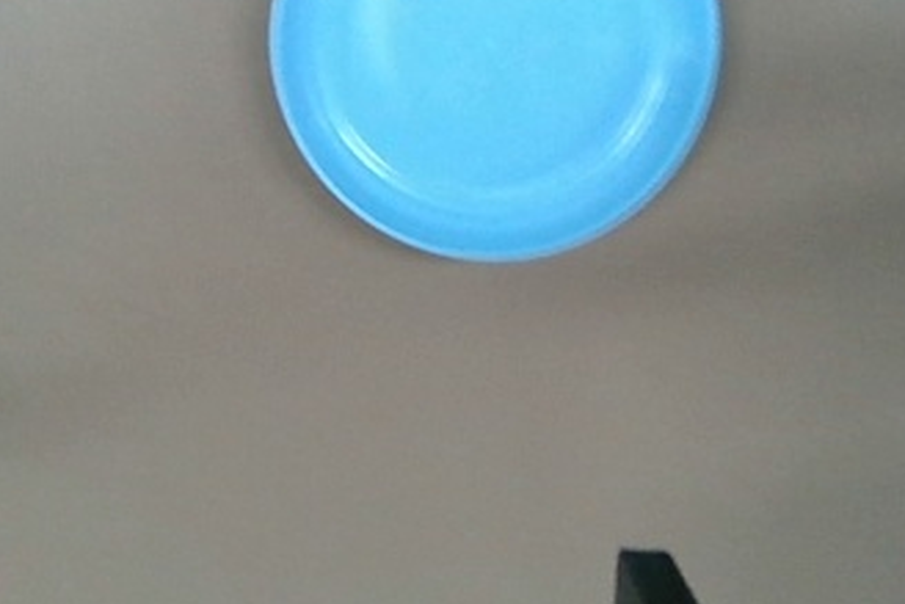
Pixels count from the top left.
**Estimate how far the light-blue plate located at 495,12 sits to the left or right of the gripper tips. Report lengths in centimetres.**
right 6.5 cm

**Am I supposed to move up or down in my camera frame to point at the light-blue plate located at 495,12?**
up

**How far ahead of your fingertips is the light-blue plate located at 495,12, counting only the way the gripper faces? Report lengths in centimetres.**
approximately 33.4 cm

